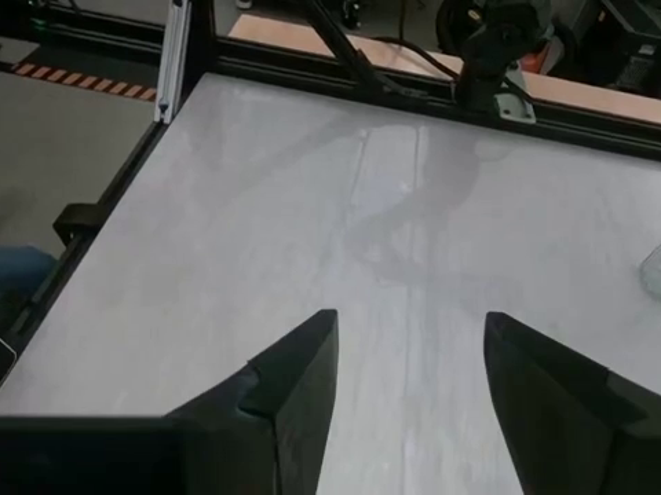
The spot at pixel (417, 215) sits 46.6 centimetres from the camera.
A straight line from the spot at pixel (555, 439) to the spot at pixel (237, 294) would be 33.6 centimetres long.
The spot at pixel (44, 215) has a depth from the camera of 147.9 centimetres.
